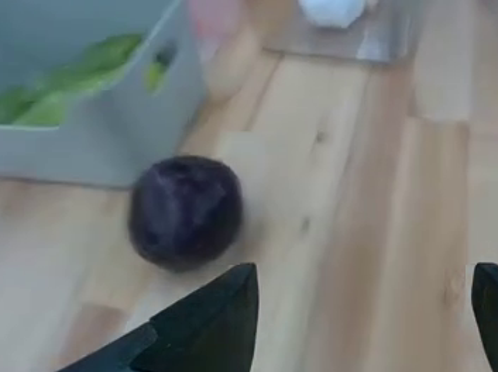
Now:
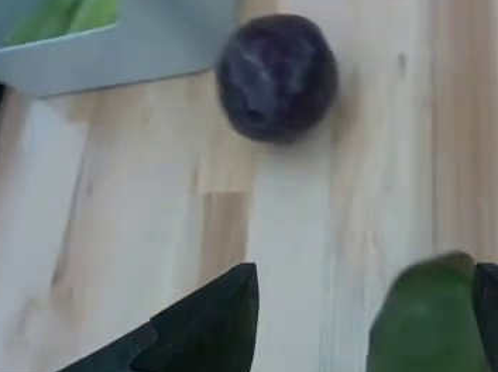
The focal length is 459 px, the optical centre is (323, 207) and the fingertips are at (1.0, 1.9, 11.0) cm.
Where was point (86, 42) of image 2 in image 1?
[23, 136]
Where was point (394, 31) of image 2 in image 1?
[305, 197]
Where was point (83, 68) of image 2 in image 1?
[12, 157]
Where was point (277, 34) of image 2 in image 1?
[195, 173]
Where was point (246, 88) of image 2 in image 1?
[153, 212]
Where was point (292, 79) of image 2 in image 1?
[197, 214]
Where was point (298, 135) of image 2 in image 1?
[192, 267]
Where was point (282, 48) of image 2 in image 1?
[196, 186]
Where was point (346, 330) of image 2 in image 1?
out of view
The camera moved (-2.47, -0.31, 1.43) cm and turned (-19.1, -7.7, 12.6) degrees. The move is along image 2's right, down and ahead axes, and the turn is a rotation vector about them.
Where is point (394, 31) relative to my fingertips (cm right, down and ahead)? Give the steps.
Same point in image 1: (305, 197)
Lens distortion: small
Without the rotation = (305, 197) rotated by (19.1, 7.7, -12.6) degrees = (348, 35)
Parallax in x = 348 - 394 = -46 px
Pixels from centre = 348 - 323 = 25 px
Depth = (focal length * move right - pixels from centre * move ahead) / parallax = (459 * (-2.47) - 25 * 1.43) / (-46) = (-1133.73 - 35.75) / (-46) = -1169.48 / (-46) = 25.4 cm
Right of the camera = (x - centre x) * depth / focal length = (394 - 323) * 25.4 / 459 = 3.9 cm
Down from the camera = (y - centre y) * depth / focal length = (31 - 207) * 25.4 / 459 = -9.7 cm
From the fingertips = (right, down, depth) - fingertips = (3.9, -9.7, 25.4) - (1.0, 1.9, 11.0) = (2.9, -11.6, 14.4) cm
If I closed now, would that point be between the fingertips? no
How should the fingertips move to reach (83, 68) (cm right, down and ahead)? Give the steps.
Same point in image 1: (12, 157)
Lens distortion: small
Without the rotation = (12, 157) rotated by (19.1, 7.7, -12.6) degrees = (58, 67)
Parallax in x = 58 - 83 = -25 px
Pixels from centre = 58 - 323 = -265 px
Depth = (focal length * move right - pixels from centre * move ahead) / parallax = (459 * (-2.47) - (-265) * 1.43) / (-25) = (-1133.73 - (-378.95)) / (-25) = -754.78 / (-25) = 30.2 cm
Right of the camera ~ -15.9 cm
Down from the camera ~ -9.3 cm
From the fingertips = (right, down, depth) - fingertips = (-15.9, -9.3, 30.2) - (1.0, 1.9, 11.0) = (-16.9, -11.2, 19.2) cm
If I closed now, would that point be between the fingertips? no
